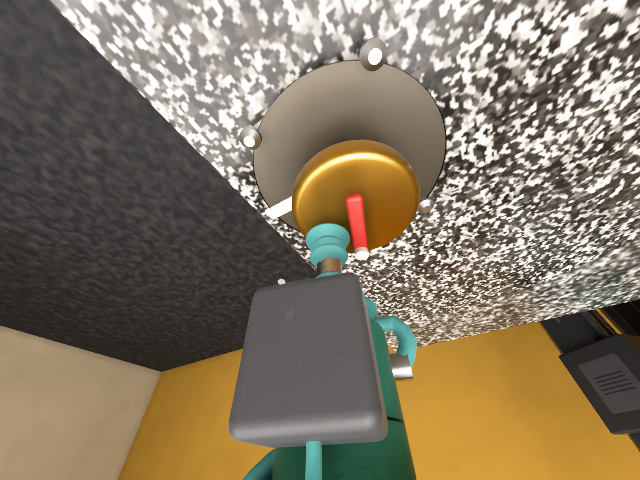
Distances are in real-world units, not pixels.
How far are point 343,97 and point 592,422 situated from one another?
1.834 meters

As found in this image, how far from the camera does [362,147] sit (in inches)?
4.14

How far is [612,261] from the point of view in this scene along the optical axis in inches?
9.74

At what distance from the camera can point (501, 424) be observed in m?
1.249

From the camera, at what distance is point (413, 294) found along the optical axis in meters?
0.284

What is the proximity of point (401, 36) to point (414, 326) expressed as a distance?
0.333 meters

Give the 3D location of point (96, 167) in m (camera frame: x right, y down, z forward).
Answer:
(-0.985, -0.319, 1.056)

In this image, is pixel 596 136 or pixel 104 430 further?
pixel 104 430

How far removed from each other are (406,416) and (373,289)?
164.6cm

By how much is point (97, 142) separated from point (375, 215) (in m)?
1.325

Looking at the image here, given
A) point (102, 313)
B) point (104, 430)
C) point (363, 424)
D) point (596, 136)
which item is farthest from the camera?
point (104, 430)

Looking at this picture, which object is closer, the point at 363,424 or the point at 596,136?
the point at 363,424

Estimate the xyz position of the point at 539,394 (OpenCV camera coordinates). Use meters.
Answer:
(1.140, 0.802, 1.245)

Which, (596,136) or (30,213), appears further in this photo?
(30,213)

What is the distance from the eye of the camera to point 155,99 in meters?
0.135

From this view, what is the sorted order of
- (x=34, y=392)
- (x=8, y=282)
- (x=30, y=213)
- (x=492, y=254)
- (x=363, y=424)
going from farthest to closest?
(x=34, y=392)
(x=8, y=282)
(x=30, y=213)
(x=492, y=254)
(x=363, y=424)

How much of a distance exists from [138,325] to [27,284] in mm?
763

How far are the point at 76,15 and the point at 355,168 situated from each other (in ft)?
0.480

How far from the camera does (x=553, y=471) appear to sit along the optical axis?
3.546 feet

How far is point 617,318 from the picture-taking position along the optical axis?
816 mm

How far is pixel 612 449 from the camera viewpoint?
1.038 m

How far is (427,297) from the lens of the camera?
29.0cm

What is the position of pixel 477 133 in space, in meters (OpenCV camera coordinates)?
(0.100, -0.067, 0.152)
